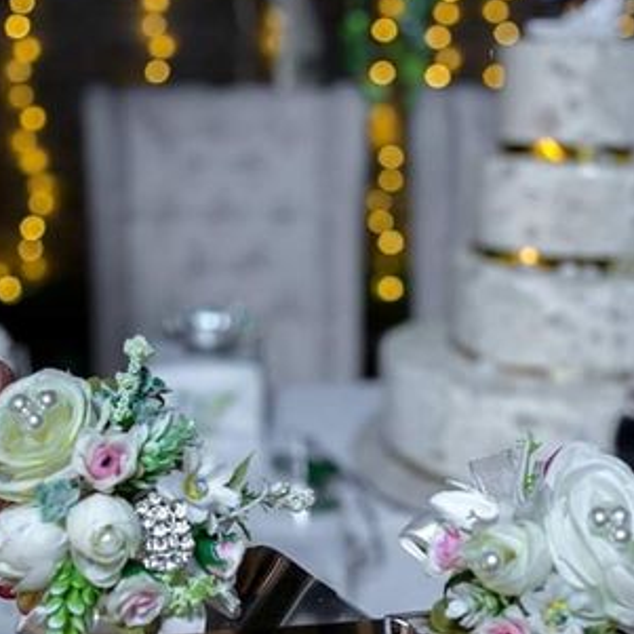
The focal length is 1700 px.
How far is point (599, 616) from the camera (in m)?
0.87
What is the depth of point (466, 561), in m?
0.87
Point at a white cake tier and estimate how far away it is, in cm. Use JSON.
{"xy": [538, 405], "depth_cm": 171.7}
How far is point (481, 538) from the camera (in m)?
0.87
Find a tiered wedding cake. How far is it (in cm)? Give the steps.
Pixel: (571, 274)
Opposite edges: (542, 439), (613, 26)
Span in the image = sqrt((613 - 542)**2 + (439 - 26)**2) = 419 px
Physical span ~ 43.5 cm
Distance = focal length * physical span / span in the image = 1700 * 43.5 / 419 = 176.5 cm
